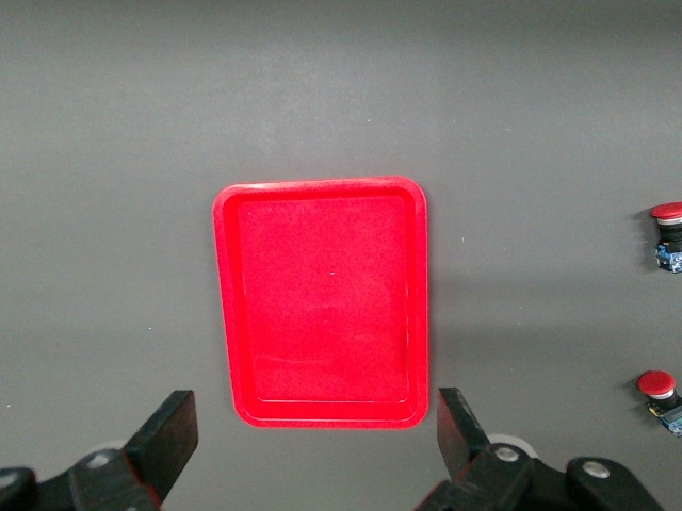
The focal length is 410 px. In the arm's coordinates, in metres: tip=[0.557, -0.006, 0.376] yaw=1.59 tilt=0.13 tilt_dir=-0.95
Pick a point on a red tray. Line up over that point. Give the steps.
Red tray: pixel (323, 258)
Where the gripper would land: (366, 261)
Offset right in the image ≈ -0.056 m
Offset up in the image ≈ 0.004 m
Image right, in the arm's axes = (cos(yaw), sin(yaw)) = (cos(1.59), sin(1.59)) = (-0.019, 1.000)
Image up, in the arm's axes = (-sin(yaw), cos(yaw)) = (-1.000, -0.019)
Move = offset right × image right + offset up × image up = -0.056 × (-0.019, 1.000) + 0.004 × (-1.000, -0.019) = (-0.003, -0.056) m
Target = tip + move = (0.557, -0.006) + (-0.003, -0.056) = (0.554, -0.062) m
Distance to move = √((-0.003)² + (-0.056)²) = 0.056 m
Lined up before moving (within 0.02 m)? 0.056 ≥ 0.02, so no
